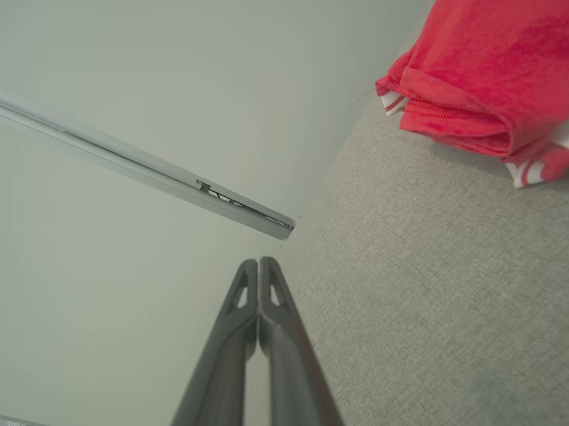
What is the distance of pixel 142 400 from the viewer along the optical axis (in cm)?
89.4

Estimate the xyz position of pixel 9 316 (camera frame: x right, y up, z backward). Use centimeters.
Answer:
(-75.7, -28.3, -72.6)

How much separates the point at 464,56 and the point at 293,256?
27.0 centimetres

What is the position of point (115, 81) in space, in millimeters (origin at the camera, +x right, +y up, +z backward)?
(-340, 266, -596)

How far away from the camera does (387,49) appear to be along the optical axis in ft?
2.165

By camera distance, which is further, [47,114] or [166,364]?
[166,364]

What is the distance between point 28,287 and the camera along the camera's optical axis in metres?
0.710

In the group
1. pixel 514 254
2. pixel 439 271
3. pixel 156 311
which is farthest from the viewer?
pixel 156 311

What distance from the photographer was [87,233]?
27.27 inches

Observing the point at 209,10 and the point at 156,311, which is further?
the point at 156,311

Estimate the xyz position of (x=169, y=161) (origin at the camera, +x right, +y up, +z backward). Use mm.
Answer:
(-259, 116, -667)

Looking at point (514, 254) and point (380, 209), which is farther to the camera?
point (380, 209)

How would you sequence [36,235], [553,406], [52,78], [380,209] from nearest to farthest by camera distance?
[553,406] < [380,209] < [52,78] < [36,235]

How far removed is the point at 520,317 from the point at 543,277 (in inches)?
0.80

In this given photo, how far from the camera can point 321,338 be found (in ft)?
0.827

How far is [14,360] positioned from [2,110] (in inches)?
28.30

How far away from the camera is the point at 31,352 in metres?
0.774

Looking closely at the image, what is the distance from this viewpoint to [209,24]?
59.1cm

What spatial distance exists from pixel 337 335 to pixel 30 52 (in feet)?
2.433

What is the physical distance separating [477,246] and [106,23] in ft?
2.281

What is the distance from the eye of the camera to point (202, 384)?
0.196 ft

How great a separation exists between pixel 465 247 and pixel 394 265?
0.050 metres

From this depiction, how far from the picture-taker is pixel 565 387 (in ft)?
0.385
